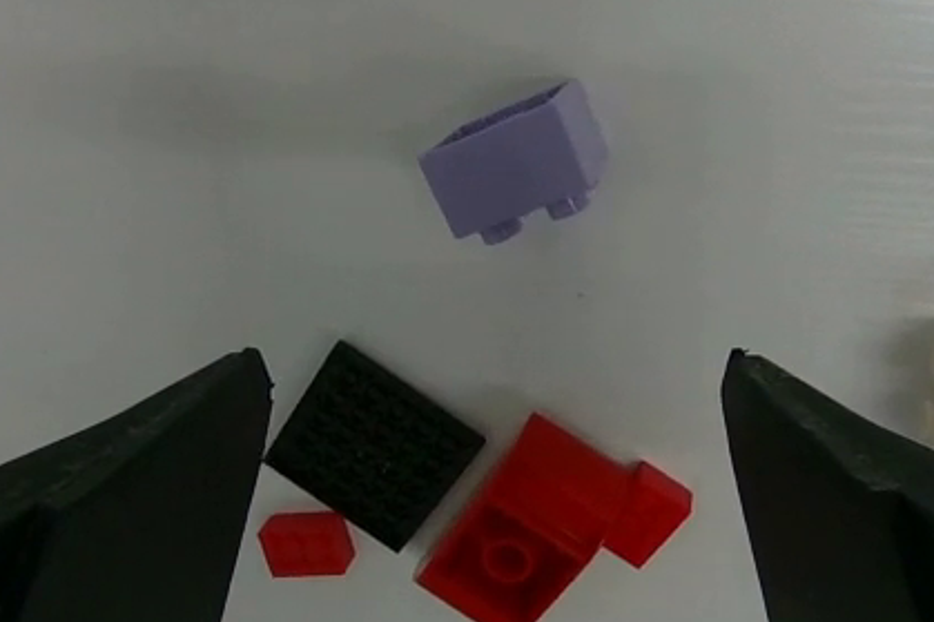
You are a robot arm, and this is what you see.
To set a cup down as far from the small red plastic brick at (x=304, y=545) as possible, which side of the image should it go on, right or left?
Right.
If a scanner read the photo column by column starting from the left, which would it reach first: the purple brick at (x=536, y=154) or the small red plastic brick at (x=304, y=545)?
The small red plastic brick.
